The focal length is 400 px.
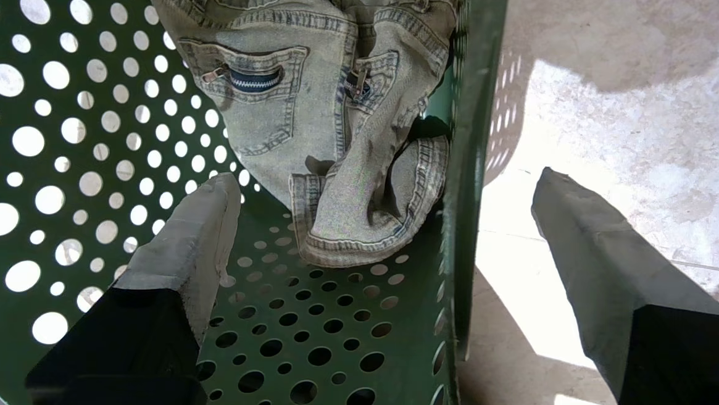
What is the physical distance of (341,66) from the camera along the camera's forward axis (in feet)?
1.173

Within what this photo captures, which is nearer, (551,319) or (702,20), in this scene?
(702,20)

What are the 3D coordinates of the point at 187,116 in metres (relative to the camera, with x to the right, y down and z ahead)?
(-0.159, -0.080, 0.359)

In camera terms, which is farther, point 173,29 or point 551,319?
point 551,319

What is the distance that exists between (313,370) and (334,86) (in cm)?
24.4

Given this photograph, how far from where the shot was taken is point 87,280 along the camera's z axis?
11.04 inches

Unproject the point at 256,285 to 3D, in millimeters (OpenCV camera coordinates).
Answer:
(-91, 72, 347)

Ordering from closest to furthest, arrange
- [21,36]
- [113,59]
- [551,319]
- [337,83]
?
[21,36]
[113,59]
[337,83]
[551,319]

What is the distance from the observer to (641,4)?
0.339m

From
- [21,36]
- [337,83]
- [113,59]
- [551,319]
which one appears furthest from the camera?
[551,319]

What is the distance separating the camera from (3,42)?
22.2 cm

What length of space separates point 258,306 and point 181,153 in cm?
15.6

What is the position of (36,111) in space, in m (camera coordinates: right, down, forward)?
(-0.202, -0.057, 0.241)

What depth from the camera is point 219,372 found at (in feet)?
0.879

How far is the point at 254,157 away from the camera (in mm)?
416

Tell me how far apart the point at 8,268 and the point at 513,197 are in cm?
42.6

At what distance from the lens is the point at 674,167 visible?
38.1cm

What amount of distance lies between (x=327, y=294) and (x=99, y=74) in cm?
23.7

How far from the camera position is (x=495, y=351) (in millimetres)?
504

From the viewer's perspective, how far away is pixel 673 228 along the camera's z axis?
0.401m

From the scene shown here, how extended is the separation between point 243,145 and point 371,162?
0.557 ft

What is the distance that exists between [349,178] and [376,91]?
72 mm

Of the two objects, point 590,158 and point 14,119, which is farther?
point 590,158
